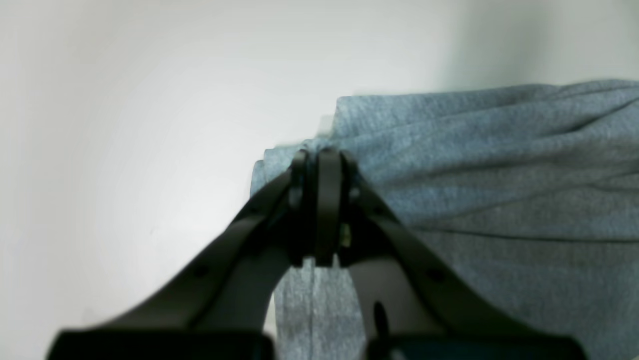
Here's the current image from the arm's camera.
(1) If I'm looking through this camera, how far away is point (82,270)? Answer in cm.
Solution: 20.2 cm.
(2) Work out how far point (323,225) is from the camera's viewpoint. Answer in cm.
Solution: 9.5 cm.
(3) quick q: point (125,24) under 30 cm from the cam? True or false?
Solution: True.
(4) what is distance of point (550,156) to the camera
Answer in cm.
Solution: 17.8 cm.
(5) Estimate how far from the lens point (555,89) is. Answer in cm.
Solution: 18.8 cm.
(6) Not the pixel distance, the real one: how far is point (323,225) from point (595,41)? Answer in cm.
Solution: 25.7 cm.
